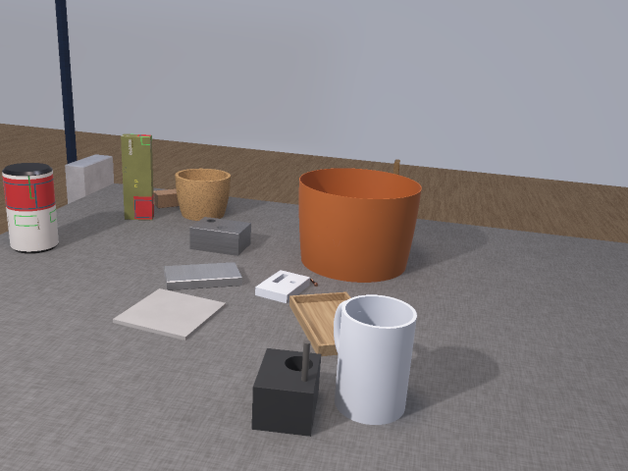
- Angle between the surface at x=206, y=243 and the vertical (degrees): 0
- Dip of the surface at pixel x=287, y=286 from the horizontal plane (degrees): 1
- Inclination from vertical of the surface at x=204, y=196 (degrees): 5
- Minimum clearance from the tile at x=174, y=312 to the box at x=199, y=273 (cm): 0.7
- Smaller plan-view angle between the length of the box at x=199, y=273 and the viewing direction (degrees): 72
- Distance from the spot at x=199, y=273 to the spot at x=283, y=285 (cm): 11.6
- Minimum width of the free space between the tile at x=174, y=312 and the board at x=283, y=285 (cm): 5.0
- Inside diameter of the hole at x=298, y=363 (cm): 2.6
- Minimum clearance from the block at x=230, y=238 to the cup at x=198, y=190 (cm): 7.7
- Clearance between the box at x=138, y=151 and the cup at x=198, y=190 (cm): 3.8
